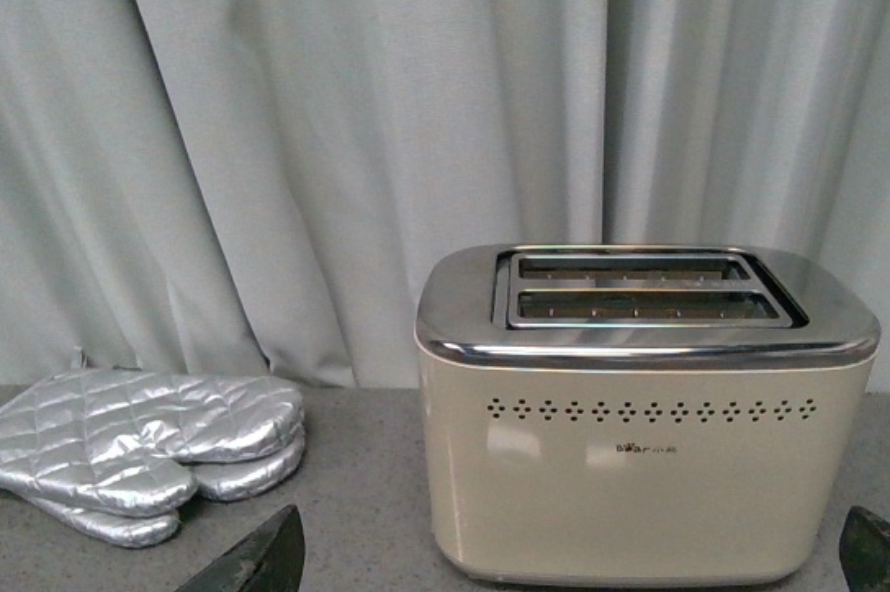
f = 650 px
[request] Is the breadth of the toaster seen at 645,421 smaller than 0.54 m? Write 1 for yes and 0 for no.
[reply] 1
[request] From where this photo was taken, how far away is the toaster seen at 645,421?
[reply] It's roughly 33 cm from the lens.
